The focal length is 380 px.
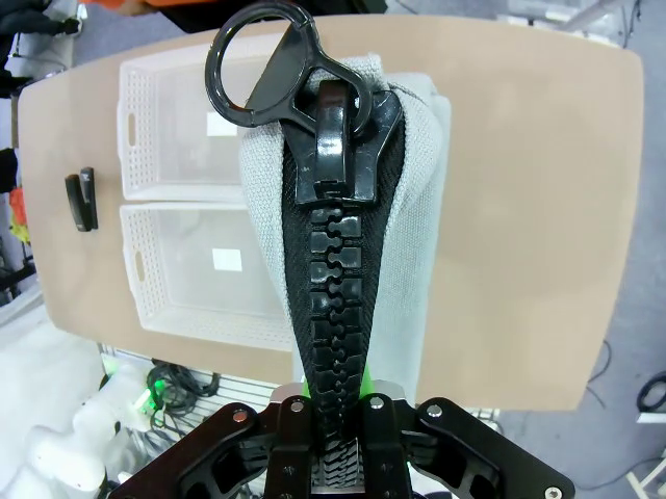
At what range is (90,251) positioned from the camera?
65.4cm

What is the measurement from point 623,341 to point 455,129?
5.146ft

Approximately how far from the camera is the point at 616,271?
0.46 metres

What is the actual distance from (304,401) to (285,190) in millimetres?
61

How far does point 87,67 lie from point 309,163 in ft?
2.33

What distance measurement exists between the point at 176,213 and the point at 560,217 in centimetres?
58.6

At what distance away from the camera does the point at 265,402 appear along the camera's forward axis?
2.770ft

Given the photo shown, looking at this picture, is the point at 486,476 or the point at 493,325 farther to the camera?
the point at 493,325

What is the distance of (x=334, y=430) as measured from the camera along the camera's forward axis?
103 millimetres

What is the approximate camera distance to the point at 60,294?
2.359 ft

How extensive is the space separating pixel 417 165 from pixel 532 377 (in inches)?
22.94

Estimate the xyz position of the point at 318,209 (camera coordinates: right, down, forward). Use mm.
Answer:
(-4, -11, 95)

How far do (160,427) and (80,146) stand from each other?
0.75 meters

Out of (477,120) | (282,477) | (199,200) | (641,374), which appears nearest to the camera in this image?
(282,477)

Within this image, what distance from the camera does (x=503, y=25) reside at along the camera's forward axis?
397mm

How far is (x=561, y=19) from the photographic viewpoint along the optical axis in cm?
99.4

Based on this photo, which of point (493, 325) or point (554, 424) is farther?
point (554, 424)

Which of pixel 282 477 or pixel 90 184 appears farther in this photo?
pixel 90 184

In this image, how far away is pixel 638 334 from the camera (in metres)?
1.31

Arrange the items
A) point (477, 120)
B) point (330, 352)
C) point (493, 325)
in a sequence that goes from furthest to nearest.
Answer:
point (493, 325), point (477, 120), point (330, 352)

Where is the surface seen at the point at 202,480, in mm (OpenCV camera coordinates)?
(-33, 57, 79)

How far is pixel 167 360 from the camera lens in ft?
2.27

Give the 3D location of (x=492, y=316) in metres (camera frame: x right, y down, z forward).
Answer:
(0.235, 0.093, 0.524)
